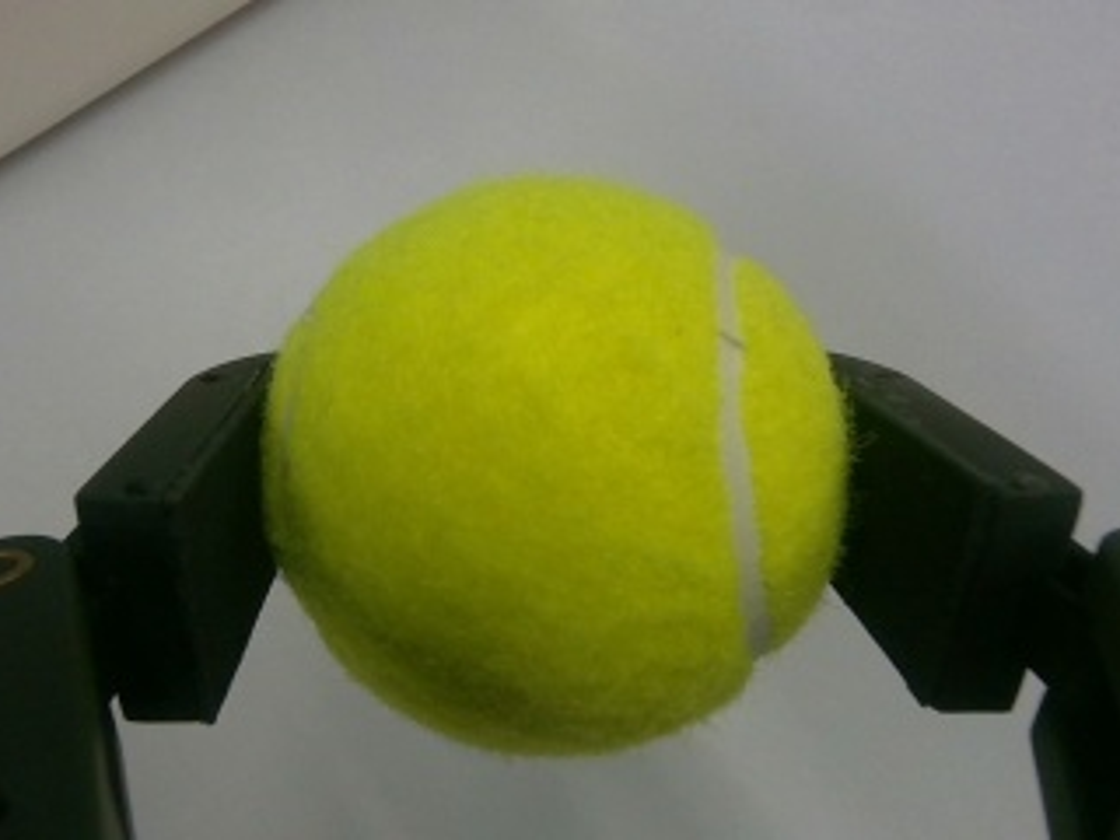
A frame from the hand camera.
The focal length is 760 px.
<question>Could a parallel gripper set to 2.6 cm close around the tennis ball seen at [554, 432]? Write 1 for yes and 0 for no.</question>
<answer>0</answer>
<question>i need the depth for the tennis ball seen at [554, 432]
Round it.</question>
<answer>Its depth is about 3 in.</answer>
